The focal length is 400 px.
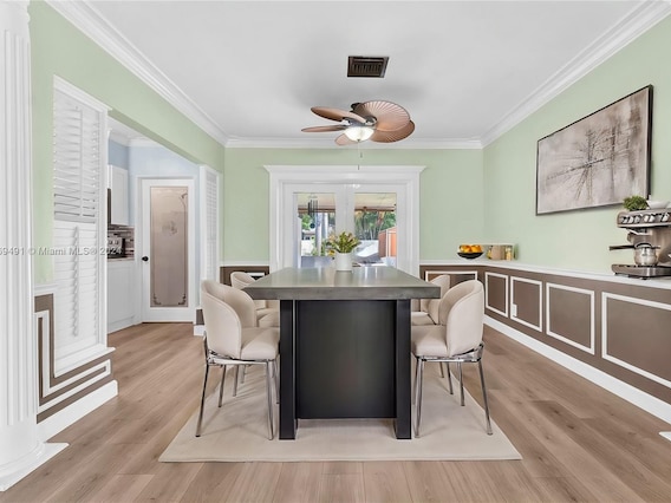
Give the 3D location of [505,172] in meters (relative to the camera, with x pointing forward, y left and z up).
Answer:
(4.96, -2.11, 0.98)

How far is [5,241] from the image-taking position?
6.35ft

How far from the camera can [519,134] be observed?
453cm

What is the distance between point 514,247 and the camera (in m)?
4.68

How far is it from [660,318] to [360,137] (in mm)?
2508

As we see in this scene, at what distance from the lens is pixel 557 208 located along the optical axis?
12.0 ft

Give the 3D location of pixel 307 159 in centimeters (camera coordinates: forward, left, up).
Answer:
(576, 39, 130)

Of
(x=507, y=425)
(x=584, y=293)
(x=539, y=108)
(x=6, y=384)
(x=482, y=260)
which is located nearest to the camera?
(x=6, y=384)

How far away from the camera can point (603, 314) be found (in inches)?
117

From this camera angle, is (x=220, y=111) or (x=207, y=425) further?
(x=220, y=111)

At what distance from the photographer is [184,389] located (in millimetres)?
3114

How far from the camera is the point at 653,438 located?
220cm

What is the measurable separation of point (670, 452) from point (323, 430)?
6.07 feet

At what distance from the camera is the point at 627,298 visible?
2710mm

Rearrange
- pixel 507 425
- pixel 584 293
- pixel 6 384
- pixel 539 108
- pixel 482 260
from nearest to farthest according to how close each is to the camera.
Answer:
pixel 6 384 → pixel 507 425 → pixel 584 293 → pixel 539 108 → pixel 482 260

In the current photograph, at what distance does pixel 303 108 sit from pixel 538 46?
2323 millimetres

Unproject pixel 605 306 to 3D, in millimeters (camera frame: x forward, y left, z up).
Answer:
(2939, -2009, -408)

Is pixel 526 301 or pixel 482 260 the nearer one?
pixel 526 301

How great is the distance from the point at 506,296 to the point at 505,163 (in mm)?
1649

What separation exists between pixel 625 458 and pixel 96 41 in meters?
4.03

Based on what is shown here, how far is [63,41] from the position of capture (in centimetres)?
248

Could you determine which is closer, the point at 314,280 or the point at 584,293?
the point at 314,280

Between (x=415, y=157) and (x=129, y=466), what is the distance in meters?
4.91
